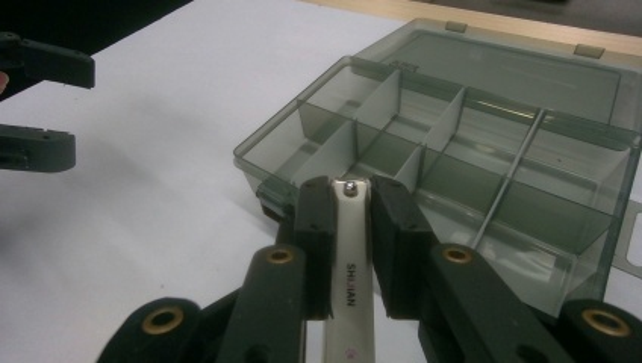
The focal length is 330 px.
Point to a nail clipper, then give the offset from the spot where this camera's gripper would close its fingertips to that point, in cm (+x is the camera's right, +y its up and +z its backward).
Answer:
(349, 256), offset (-0.1, -1.3, 2.5)

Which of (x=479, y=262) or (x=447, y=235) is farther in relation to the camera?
(x=447, y=235)

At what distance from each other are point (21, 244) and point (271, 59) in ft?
0.881

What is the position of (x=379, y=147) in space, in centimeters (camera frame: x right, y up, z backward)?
(3.8, 2.2, -21.5)

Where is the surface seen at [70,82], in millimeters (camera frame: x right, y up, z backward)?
(-180, 71, -235)

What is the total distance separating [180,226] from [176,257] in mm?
25

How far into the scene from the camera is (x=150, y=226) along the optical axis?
0.761 feet

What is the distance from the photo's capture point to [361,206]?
0.312 ft

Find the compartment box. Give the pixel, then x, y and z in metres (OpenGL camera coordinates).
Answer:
[455,174], at (0.078, 0.004, -0.190)

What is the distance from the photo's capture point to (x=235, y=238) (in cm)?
21.7

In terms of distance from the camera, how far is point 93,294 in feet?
0.666

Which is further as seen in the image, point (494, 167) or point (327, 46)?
point (327, 46)

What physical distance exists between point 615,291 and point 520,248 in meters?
0.046

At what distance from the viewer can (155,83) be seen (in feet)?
1.159

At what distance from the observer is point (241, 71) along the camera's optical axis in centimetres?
34.8

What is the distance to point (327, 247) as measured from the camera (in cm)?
7.4

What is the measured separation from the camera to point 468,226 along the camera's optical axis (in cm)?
20.0

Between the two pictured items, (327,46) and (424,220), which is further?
(327,46)

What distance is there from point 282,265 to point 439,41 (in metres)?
0.337
